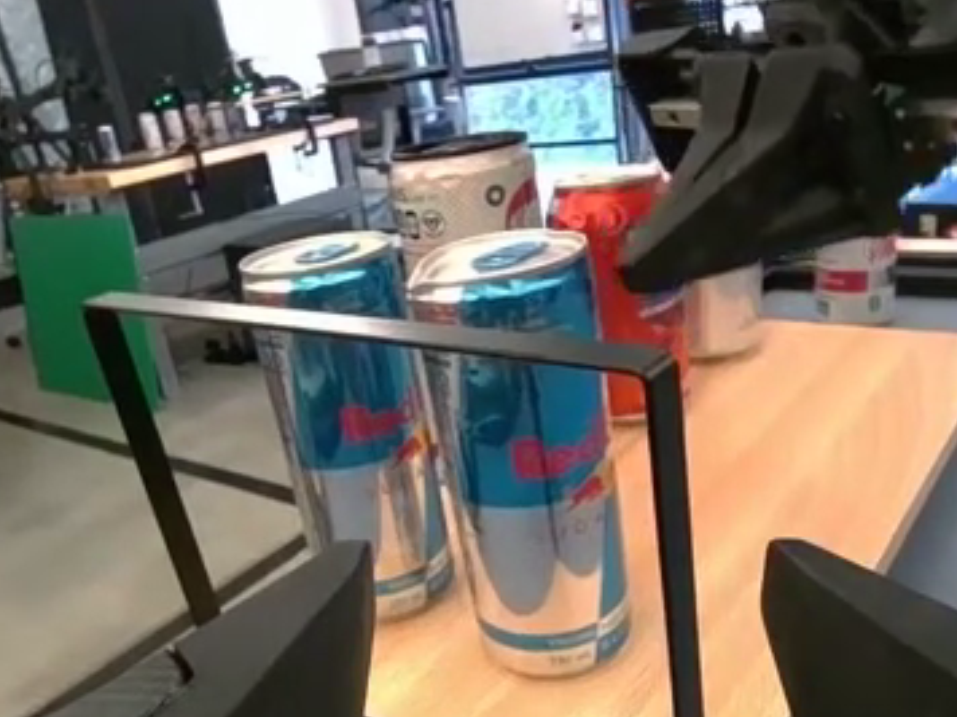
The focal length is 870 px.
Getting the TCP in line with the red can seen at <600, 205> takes 1.7 inches to the right and 0.5 inches up.
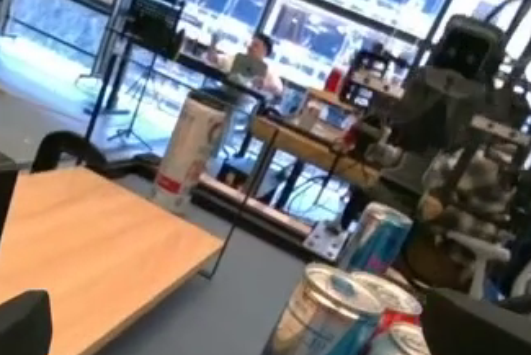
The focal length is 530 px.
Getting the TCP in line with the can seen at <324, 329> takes 2.8 inches to the right and 4.6 inches down.
